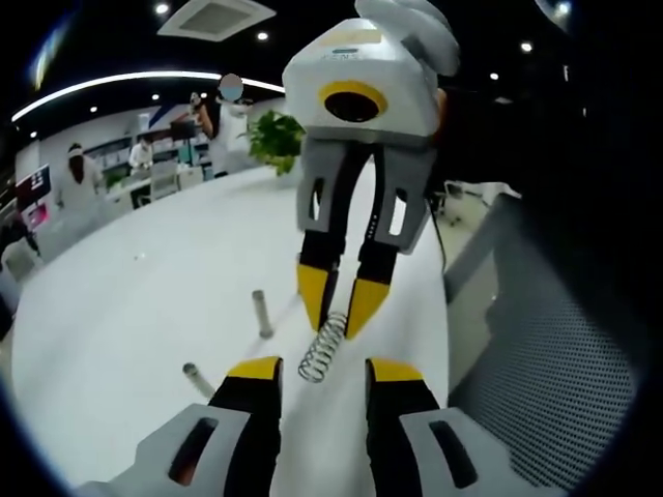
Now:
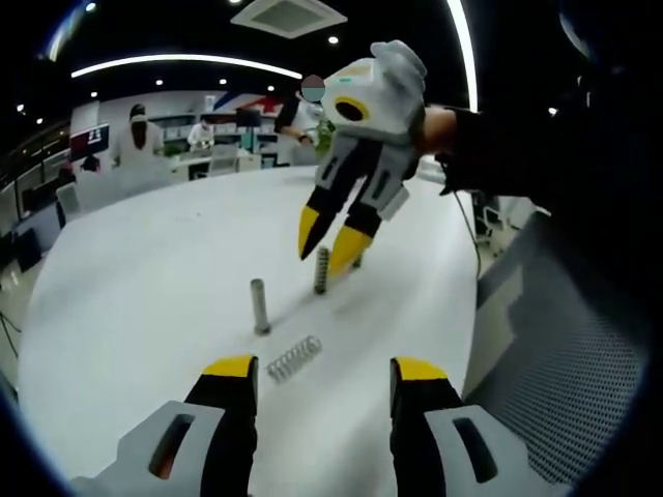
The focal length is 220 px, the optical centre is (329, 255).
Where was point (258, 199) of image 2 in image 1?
[195, 223]
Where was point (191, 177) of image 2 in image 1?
[135, 204]
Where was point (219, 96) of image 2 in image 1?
[153, 113]
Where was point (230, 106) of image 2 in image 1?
[165, 120]
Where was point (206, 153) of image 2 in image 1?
[146, 175]
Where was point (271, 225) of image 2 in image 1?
[208, 256]
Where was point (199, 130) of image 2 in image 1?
[139, 151]
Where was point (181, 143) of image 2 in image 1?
[122, 168]
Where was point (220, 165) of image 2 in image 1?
[161, 184]
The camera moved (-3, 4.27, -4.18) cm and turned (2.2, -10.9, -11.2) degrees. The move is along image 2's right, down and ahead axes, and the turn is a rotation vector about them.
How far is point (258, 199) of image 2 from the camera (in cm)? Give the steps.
Same point in image 1: (195, 223)
Lens distortion: too large to triangulate
Estimated depth ~ 63.5 cm
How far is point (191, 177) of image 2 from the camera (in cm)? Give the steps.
Same point in image 1: (135, 204)
Lens distortion: too large to triangulate
Estimated depth ~ 230.1 cm
